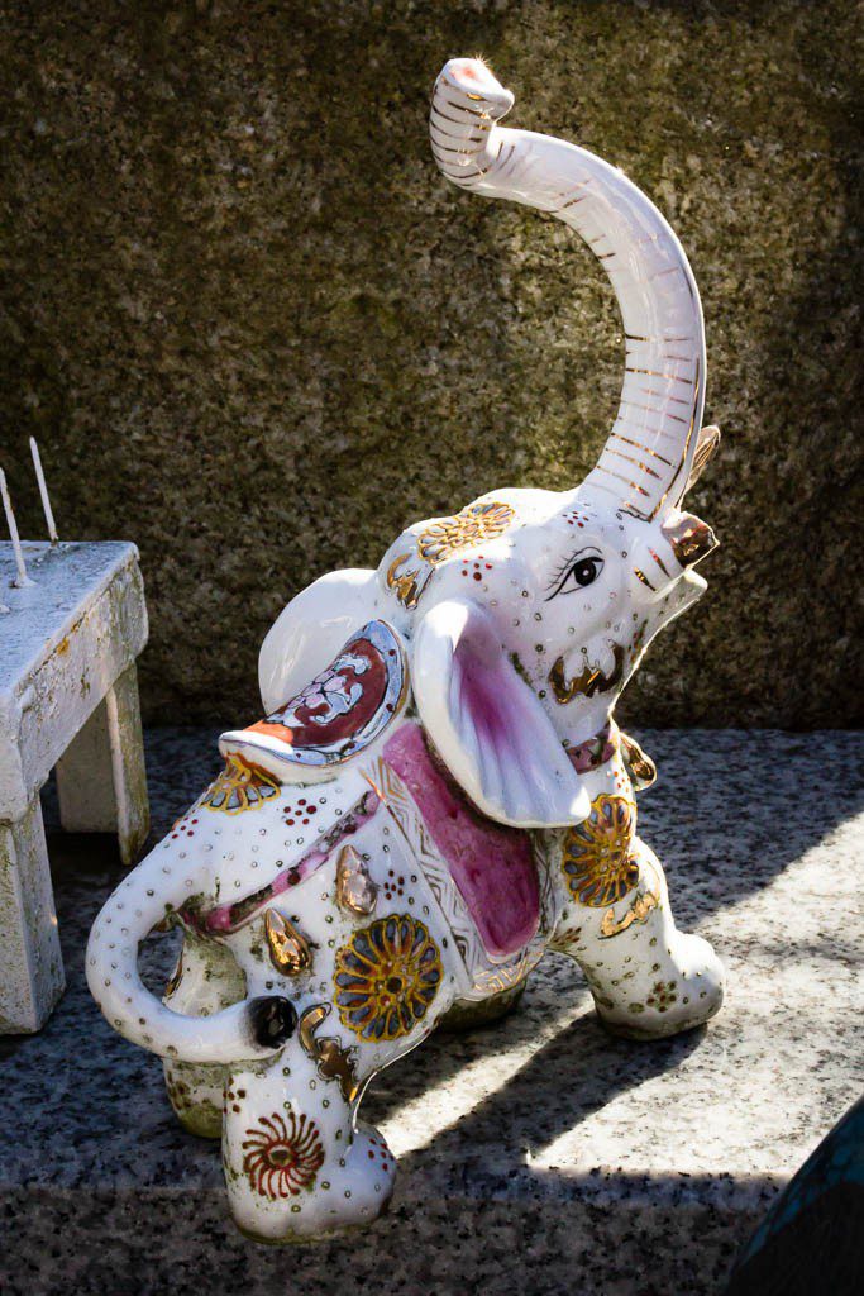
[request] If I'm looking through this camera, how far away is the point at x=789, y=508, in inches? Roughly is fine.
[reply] 37 inches
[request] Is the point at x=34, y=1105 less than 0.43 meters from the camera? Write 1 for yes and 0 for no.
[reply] 0
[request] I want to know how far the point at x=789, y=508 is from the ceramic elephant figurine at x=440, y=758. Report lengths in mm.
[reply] 327 millimeters
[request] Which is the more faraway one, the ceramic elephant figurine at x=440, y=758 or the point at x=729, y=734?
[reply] the point at x=729, y=734
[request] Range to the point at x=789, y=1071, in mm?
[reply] 717 millimeters
